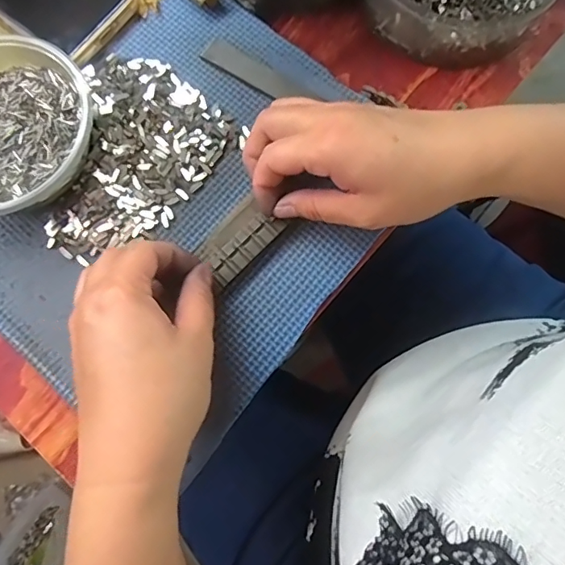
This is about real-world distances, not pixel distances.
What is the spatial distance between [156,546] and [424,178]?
0.213m

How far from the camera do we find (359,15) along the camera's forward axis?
36.7 cm

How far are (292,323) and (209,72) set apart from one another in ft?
0.604

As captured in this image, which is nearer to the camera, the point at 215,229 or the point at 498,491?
the point at 498,491

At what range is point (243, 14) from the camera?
35.2 centimetres

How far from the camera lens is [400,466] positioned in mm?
279

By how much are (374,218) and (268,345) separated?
9.9 cm

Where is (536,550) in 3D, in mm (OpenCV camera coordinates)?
(85, 90, 179)

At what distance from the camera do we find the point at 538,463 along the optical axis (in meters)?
0.197

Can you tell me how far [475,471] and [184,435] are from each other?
12.3 cm

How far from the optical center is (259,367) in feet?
1.004

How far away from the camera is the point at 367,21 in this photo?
366mm

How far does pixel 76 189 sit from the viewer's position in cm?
31.3

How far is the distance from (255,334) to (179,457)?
0.100 m

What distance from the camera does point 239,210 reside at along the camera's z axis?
324 mm

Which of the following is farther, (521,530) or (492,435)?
(492,435)

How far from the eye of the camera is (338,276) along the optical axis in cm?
32.1

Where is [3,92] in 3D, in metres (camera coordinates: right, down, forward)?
(-0.181, -0.123, 0.308)

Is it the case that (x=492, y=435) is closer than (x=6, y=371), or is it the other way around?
(x=492, y=435)

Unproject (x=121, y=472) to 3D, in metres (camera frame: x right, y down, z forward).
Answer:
(-0.067, 0.079, 0.210)

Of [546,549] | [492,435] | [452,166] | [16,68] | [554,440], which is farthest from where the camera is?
[16,68]

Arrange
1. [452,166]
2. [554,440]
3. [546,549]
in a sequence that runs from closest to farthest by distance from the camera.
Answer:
[546,549], [554,440], [452,166]

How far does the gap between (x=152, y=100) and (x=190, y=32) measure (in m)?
0.065
